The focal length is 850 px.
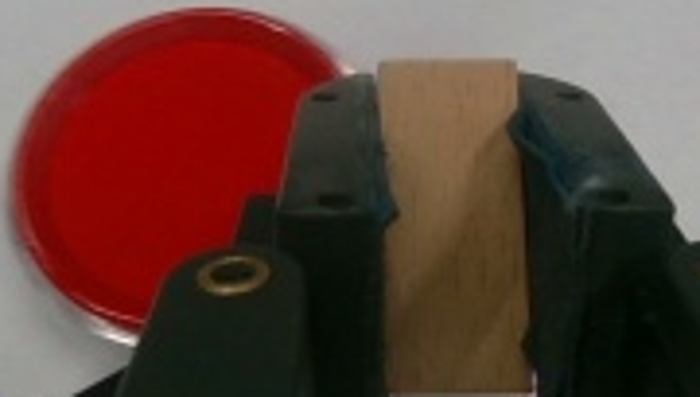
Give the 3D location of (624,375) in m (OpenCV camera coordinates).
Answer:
(0.028, 0.018, 0.084)

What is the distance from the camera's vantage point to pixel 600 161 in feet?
0.285

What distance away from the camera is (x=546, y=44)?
0.668ft

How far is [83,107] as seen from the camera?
0.619ft

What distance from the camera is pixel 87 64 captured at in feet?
0.624

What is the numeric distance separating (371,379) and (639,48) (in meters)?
0.147

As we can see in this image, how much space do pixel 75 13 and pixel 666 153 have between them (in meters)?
0.148

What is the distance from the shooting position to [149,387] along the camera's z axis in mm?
64

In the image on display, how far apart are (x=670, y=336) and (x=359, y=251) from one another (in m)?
0.029

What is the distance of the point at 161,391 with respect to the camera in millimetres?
64

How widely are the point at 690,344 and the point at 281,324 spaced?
3.5 cm

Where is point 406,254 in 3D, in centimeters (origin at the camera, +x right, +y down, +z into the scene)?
(0.7, 0.7, 9.8)

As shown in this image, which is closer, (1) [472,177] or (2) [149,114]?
(1) [472,177]

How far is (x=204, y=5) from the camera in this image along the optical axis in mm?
213

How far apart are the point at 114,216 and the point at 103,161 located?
0.013m

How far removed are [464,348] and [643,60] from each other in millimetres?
130

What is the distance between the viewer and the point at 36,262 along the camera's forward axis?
6.88 inches

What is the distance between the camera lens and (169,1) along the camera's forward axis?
0.704 ft

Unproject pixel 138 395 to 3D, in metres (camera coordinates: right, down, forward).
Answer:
(-0.016, 0.015, 0.063)
